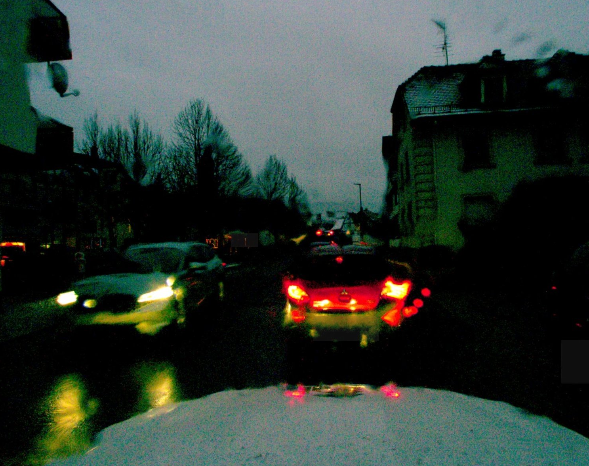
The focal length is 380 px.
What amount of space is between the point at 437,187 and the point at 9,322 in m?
14.8

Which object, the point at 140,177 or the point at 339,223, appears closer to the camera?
the point at 140,177

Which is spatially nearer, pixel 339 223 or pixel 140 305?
pixel 140 305

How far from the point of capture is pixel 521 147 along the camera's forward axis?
1560 centimetres

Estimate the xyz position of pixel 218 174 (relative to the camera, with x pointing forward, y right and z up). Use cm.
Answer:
(3360, -633, 487)

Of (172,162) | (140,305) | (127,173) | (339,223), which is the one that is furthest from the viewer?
(339,223)

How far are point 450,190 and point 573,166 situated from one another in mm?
5088

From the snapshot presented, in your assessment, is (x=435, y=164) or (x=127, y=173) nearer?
(x=127, y=173)

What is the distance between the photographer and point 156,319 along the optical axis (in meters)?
6.56

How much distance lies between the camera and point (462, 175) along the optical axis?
630 inches

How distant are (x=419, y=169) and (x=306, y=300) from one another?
12.9m

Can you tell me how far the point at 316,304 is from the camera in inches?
196

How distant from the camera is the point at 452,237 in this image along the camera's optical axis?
630 inches

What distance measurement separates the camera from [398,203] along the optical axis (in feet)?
85.3

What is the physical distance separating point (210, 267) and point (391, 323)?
495 centimetres

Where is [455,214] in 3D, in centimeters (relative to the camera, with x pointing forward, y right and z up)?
(1602, 696, 77)

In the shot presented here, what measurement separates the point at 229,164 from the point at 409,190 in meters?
19.3

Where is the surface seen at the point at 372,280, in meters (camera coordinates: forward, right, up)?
(4.94, 1.03, -0.61)

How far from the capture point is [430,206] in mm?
16149

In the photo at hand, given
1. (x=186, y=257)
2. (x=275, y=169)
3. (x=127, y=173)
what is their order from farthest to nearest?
1. (x=275, y=169)
2. (x=127, y=173)
3. (x=186, y=257)

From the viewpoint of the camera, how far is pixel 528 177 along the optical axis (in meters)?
15.5

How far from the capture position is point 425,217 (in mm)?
16232

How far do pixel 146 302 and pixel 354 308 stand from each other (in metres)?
3.62
